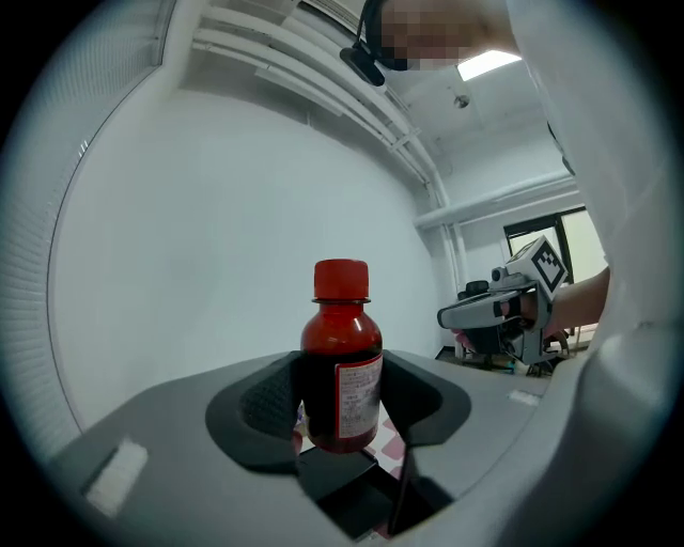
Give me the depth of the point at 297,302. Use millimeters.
It's about 788 millimetres away.
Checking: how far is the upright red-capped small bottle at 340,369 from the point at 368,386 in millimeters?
Around 24 millimetres.
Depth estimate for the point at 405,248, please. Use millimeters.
Looks like 1671 millimetres.
